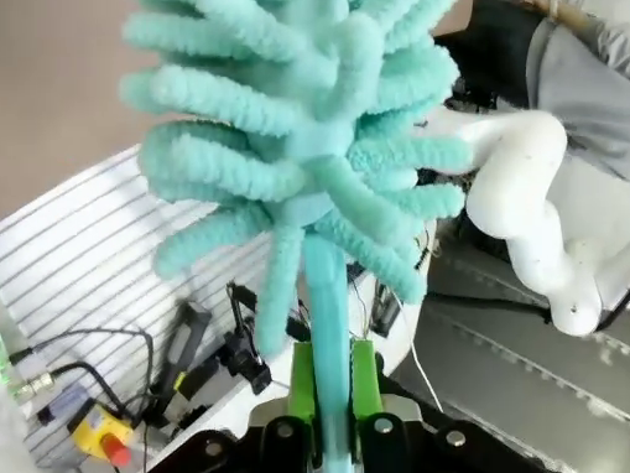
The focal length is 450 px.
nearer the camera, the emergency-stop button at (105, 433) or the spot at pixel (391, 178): spot at pixel (391, 178)
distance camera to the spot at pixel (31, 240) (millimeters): 463
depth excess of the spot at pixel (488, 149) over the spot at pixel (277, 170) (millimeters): 603
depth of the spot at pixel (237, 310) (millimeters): 659
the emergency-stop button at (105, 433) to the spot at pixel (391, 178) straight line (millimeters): 673
